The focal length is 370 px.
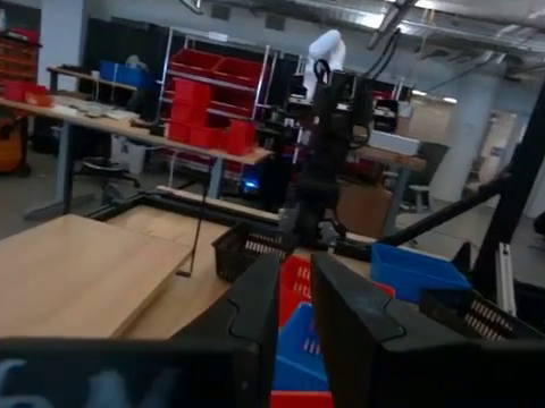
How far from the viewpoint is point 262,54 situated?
4.63m

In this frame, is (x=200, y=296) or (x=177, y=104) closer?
(x=200, y=296)

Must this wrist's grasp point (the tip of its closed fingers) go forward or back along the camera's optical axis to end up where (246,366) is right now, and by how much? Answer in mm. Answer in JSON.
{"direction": "back", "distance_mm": 71}

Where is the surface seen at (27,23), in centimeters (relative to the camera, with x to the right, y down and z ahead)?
(-316.1, -234.0, 466.7)

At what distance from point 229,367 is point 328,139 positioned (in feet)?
2.17

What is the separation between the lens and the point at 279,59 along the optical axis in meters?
4.34

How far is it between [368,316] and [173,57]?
487.2 centimetres

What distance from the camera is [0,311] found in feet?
1.04

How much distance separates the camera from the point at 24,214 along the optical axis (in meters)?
2.72

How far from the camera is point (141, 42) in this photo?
4.75 meters

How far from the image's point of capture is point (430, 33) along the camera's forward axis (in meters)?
4.29

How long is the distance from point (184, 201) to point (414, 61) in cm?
439.8

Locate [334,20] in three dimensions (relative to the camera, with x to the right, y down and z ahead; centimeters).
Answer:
(75.3, -223.3, 449.0)

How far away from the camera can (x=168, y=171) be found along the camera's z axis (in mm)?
4536

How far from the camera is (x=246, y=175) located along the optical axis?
383.4cm

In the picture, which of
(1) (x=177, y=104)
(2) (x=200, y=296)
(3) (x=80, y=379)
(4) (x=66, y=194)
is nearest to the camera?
(3) (x=80, y=379)

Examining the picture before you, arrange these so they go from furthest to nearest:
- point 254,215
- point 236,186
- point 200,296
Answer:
1. point 236,186
2. point 254,215
3. point 200,296

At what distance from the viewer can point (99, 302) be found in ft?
1.18

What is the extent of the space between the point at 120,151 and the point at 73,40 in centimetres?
189.5

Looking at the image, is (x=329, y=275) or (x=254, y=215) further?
(x=254, y=215)

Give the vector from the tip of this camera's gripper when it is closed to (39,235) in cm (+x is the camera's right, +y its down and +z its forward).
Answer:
(-30.9, 2.0, 35.5)

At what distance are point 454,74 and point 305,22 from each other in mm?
1900

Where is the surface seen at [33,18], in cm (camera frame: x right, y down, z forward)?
(-308.4, -239.6, 466.3)

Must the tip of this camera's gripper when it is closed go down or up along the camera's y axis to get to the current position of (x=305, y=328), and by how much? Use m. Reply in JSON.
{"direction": "down", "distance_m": 0.122}

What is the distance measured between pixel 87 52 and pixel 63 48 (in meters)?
0.31

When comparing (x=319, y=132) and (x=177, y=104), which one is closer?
(x=319, y=132)

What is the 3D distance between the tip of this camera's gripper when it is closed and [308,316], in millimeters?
331
